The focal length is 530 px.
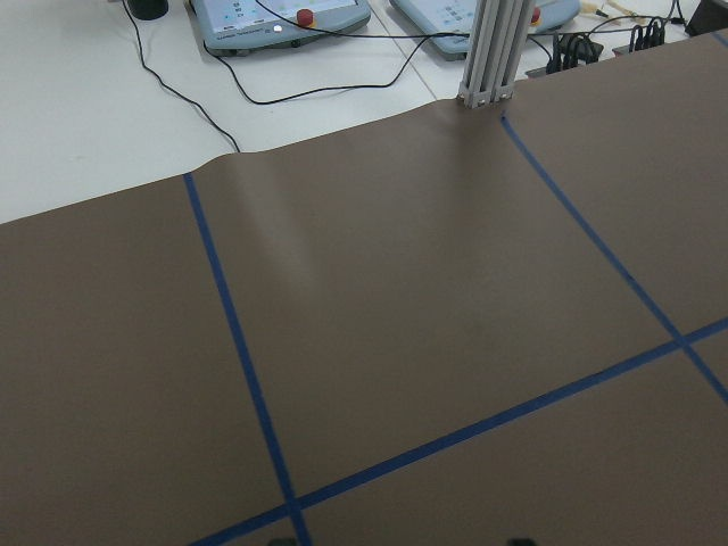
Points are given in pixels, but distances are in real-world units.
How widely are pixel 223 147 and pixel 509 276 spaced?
1.587ft

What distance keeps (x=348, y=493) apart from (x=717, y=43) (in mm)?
819

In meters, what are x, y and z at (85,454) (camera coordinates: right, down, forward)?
(-0.242, 0.155, 0.459)

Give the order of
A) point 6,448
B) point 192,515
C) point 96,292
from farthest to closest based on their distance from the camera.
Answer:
point 96,292, point 6,448, point 192,515

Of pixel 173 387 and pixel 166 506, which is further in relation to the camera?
pixel 173 387

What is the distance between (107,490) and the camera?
17.43 inches

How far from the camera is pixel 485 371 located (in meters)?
0.499

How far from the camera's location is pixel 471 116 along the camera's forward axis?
26.86 inches

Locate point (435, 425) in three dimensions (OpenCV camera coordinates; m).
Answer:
(0.063, 0.134, 0.472)

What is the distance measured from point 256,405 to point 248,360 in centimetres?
4.6

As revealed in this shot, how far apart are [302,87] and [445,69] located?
24.5 cm

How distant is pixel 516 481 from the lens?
0.447 metres

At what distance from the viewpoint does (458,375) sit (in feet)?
1.632

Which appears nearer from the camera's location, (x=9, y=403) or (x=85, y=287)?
(x=9, y=403)

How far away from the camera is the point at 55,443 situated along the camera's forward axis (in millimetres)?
464

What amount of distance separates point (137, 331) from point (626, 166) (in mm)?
584

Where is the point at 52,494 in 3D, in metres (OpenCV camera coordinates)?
(-0.261, 0.183, 0.441)

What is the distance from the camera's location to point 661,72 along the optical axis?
28.98 inches

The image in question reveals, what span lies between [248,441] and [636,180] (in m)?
0.524

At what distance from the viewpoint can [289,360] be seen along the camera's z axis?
0.506m

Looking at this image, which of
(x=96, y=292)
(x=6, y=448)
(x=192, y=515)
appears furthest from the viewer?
(x=96, y=292)

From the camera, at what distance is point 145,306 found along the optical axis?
536mm

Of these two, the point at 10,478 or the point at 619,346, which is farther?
the point at 619,346
